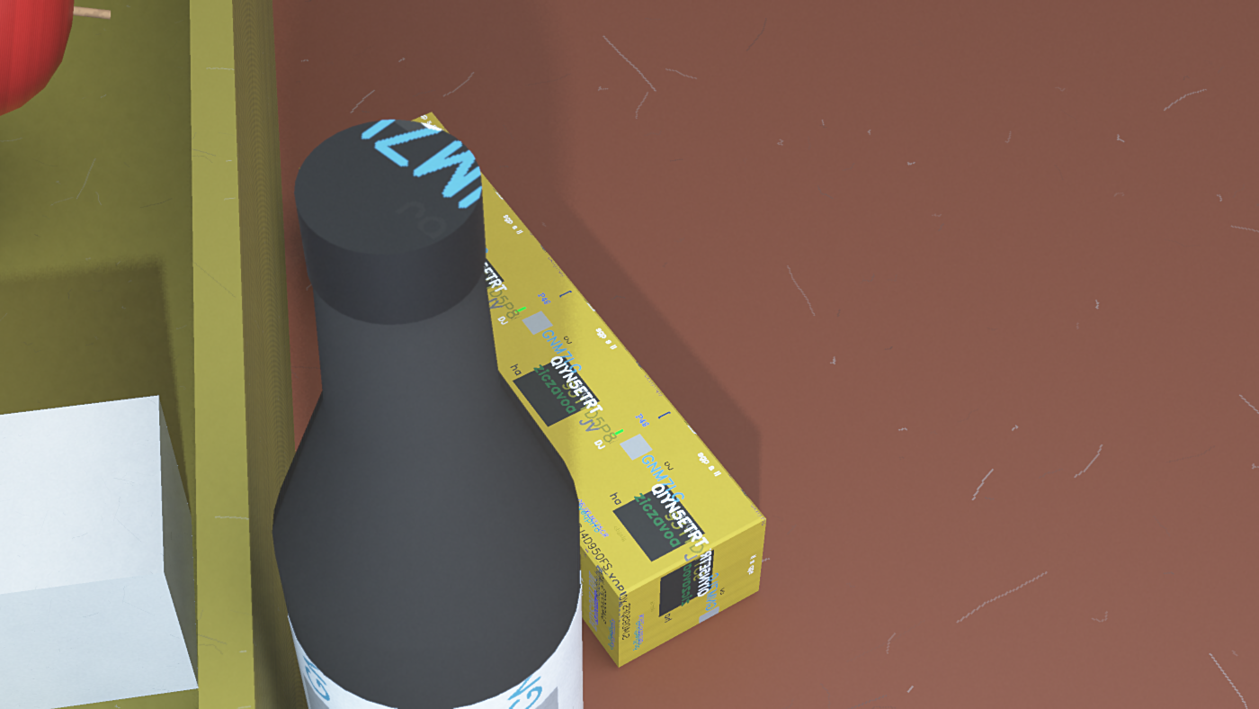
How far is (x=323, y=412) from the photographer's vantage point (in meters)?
0.370

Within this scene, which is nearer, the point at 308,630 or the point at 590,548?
the point at 308,630

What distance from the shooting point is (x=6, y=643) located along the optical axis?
0.501 metres

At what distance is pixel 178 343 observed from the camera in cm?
60.4

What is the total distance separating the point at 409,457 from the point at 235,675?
0.071 m

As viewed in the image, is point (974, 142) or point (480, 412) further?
point (974, 142)

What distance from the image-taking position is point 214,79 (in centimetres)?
50.6

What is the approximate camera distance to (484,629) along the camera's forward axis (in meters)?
0.384

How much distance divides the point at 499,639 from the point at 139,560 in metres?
0.138

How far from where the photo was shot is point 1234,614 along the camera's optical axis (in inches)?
21.72

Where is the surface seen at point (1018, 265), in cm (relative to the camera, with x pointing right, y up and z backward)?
(11.9, 2.7, -63.1)

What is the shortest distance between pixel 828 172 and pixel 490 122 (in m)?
0.111

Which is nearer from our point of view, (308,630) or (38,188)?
(308,630)

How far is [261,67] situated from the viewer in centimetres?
61.0

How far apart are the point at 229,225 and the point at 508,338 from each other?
0.361 ft

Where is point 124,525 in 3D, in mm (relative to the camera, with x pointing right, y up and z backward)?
(-122, -41, -497)

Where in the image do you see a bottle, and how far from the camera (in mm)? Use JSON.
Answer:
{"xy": [419, 453], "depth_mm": 360}

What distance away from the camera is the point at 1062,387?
1.970 feet
